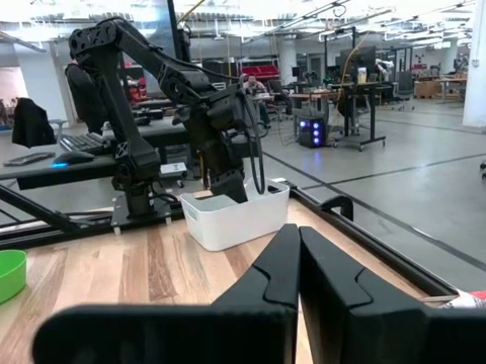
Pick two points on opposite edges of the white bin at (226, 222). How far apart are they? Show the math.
Real span ≈ 20.1 cm
Opposite edges: (187, 225), (287, 203)
Apparent span = √((287 − 187)² + (225 − 203)²) = 102 px
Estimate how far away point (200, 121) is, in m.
0.574
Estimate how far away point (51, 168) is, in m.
1.058
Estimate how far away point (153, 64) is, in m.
0.582
